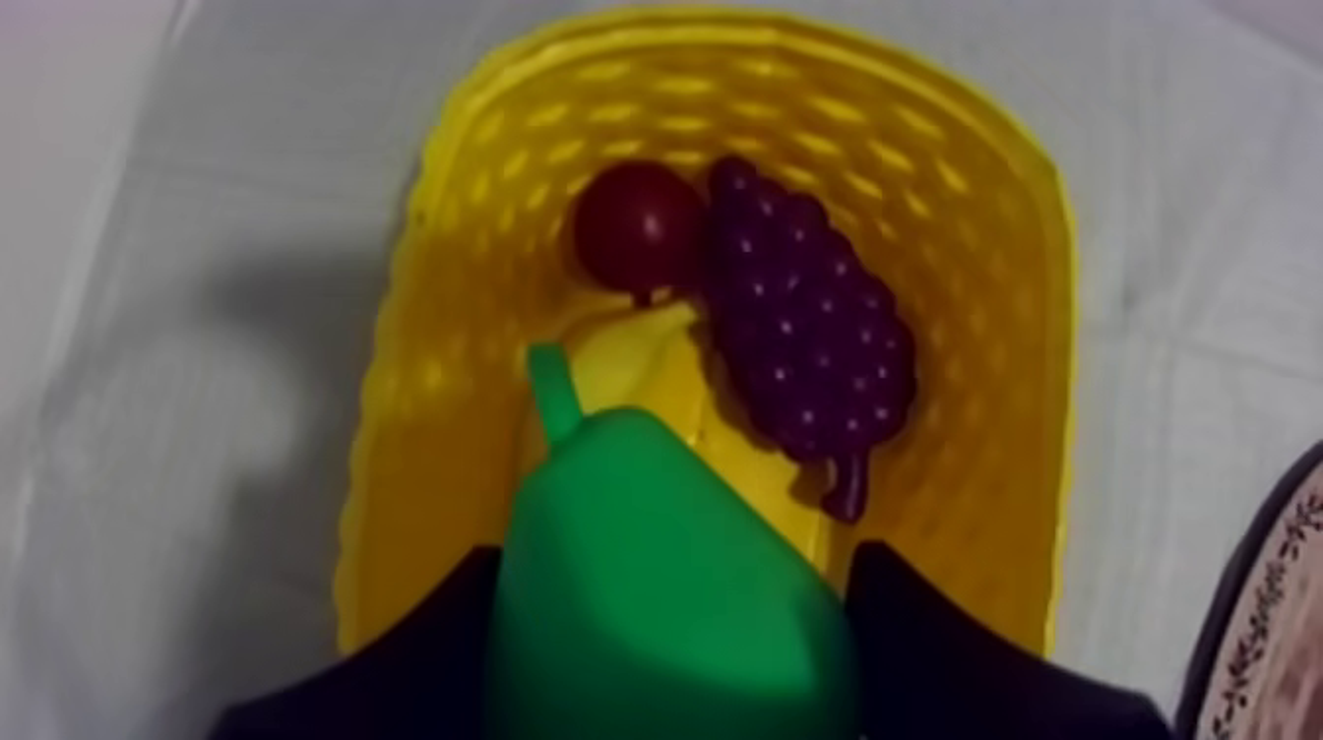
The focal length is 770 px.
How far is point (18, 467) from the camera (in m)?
0.276
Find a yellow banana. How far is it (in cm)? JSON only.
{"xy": [640, 365], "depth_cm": 28.4}
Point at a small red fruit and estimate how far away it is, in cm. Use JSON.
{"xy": [640, 225], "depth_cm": 27.4}
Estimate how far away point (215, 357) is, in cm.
29.5
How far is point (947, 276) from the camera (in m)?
0.254
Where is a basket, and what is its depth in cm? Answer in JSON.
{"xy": [1022, 256], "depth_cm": 21.5}
